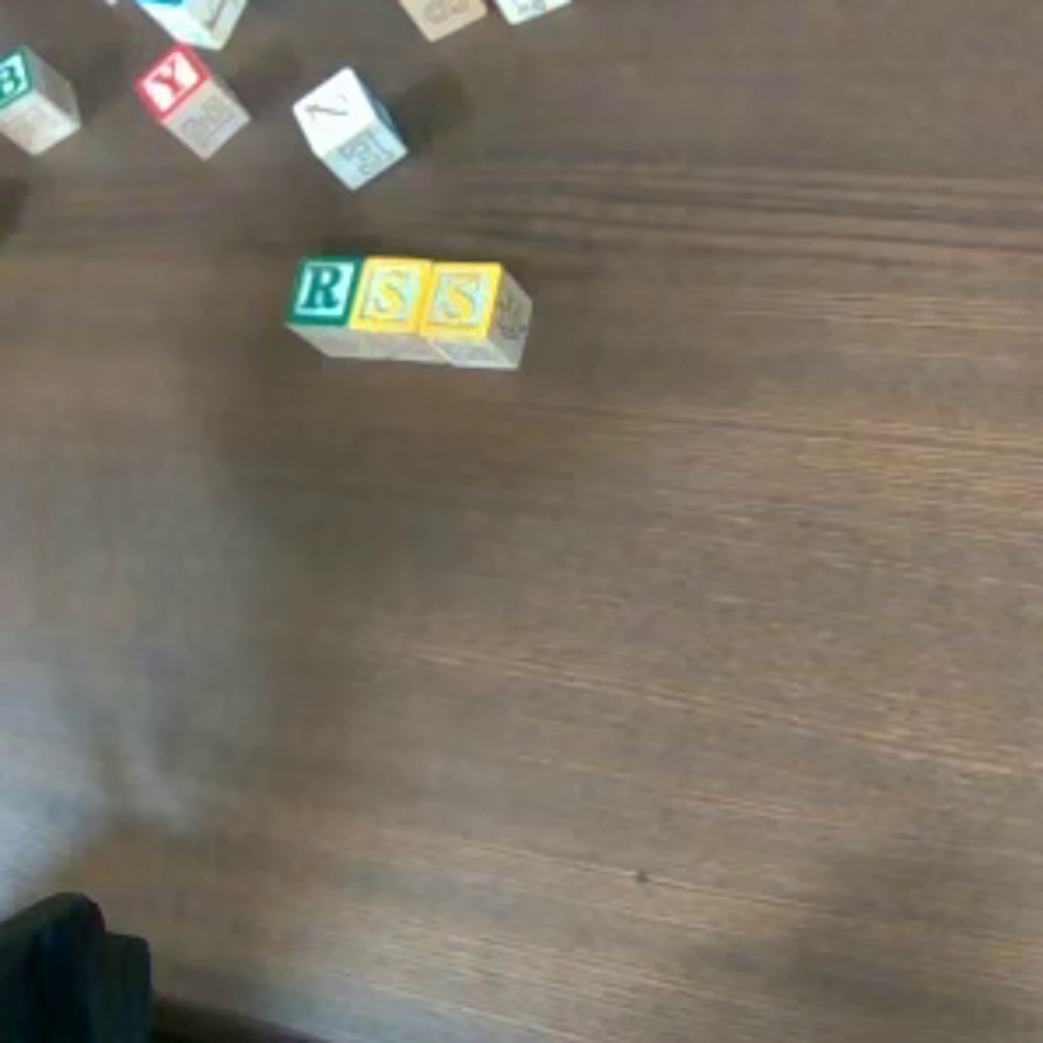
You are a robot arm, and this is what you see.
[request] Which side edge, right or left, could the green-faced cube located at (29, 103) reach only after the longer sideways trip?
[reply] right
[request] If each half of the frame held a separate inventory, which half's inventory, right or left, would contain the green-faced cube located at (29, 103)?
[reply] left
